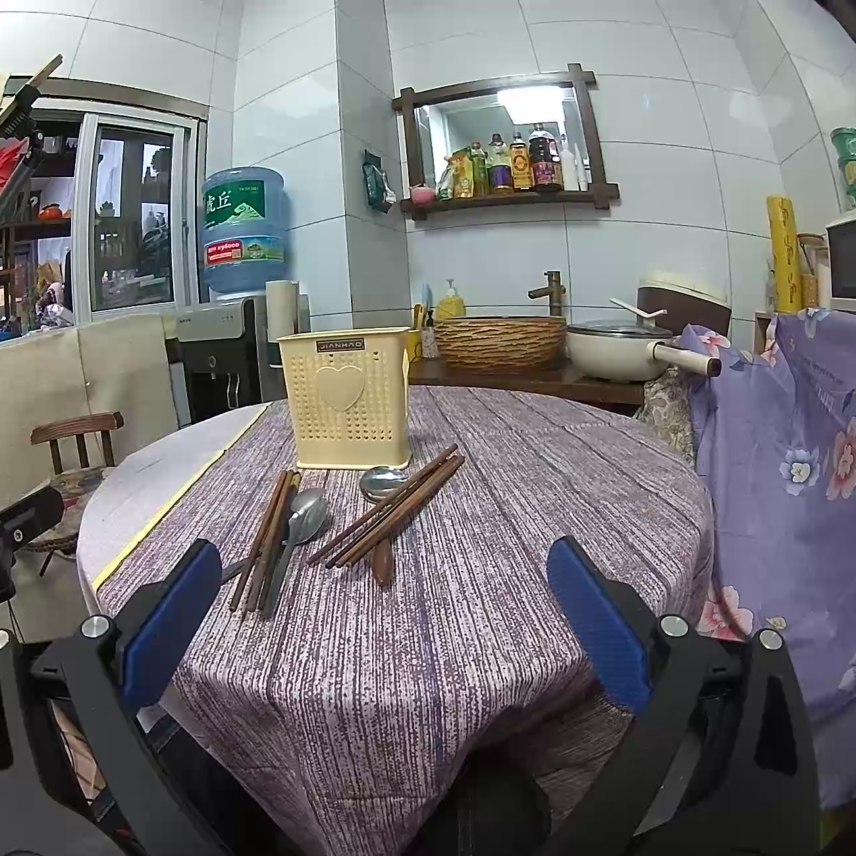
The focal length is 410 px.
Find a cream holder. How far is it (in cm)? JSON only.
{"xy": [346, 395], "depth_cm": 43.8}
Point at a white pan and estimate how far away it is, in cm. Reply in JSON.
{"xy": [623, 349], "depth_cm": 77.1}
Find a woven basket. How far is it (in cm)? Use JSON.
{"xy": [501, 342], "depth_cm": 95.4}
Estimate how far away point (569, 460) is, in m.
0.434
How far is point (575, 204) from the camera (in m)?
1.096
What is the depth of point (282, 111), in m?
1.060
